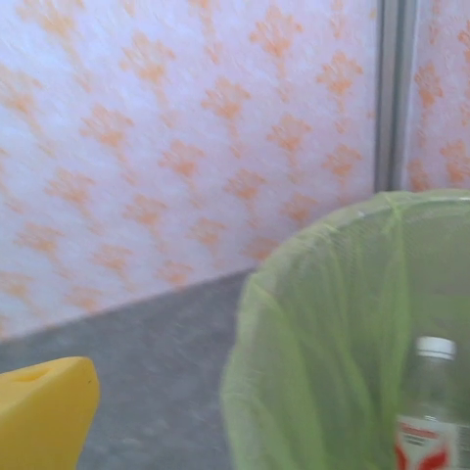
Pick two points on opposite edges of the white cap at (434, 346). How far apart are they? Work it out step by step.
Physical span ≈ 3.6 cm
Opposite edges: (416, 345), (456, 349)
Span in the image = sqrt((456 - 416)^2 + (349 - 345)^2) = 40 px
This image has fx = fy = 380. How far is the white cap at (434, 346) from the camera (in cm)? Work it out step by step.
Distance = focal length * physical span / span in the image = 380 * 3.6 / 40 = 34.2 cm
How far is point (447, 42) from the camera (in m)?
0.375
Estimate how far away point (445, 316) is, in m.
0.340
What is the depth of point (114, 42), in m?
0.391
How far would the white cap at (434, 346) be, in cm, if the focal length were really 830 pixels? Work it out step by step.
Distance = focal length * physical span / span in the image = 830 * 3.6 / 40 = 74.7 cm
